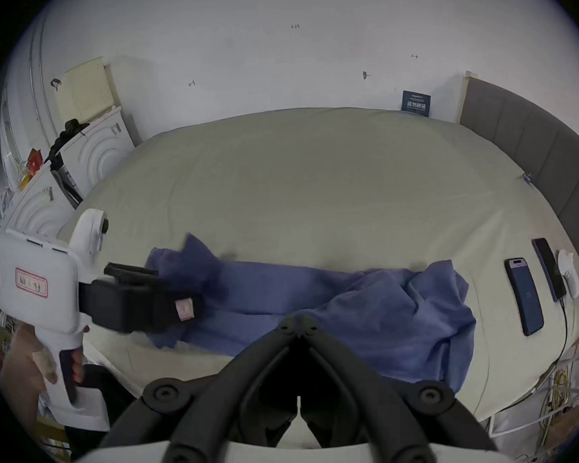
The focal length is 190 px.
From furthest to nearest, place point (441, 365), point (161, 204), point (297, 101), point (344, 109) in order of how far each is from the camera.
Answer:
1. point (297, 101)
2. point (344, 109)
3. point (161, 204)
4. point (441, 365)

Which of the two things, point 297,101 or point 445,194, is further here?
point 297,101

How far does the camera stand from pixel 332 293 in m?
0.20

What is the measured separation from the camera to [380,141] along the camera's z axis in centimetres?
48.9

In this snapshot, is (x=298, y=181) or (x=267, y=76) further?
(x=267, y=76)

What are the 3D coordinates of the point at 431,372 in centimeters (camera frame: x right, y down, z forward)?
(12.8, 13.2, 11.2)

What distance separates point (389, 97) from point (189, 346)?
4.063 ft

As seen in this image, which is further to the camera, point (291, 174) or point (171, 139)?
point (171, 139)

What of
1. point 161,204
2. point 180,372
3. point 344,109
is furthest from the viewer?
point 344,109

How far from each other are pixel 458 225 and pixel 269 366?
376mm

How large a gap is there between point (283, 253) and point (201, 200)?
24.1cm

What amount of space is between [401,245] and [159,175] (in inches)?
27.20

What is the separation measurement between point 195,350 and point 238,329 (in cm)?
7.8

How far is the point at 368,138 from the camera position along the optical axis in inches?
20.04

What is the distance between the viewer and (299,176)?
0.40 metres

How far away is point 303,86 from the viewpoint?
2.717ft

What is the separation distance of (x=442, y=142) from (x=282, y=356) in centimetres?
75.3

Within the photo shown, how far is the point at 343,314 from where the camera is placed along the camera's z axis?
6.05 inches

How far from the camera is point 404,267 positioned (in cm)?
23.3

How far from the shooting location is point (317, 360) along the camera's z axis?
6.6 cm

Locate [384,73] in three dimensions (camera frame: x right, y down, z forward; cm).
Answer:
(47.0, -82.0, 68.7)

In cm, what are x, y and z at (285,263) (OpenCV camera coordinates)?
(-0.6, 4.4, 26.5)

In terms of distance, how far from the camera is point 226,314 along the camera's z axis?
19.7 centimetres
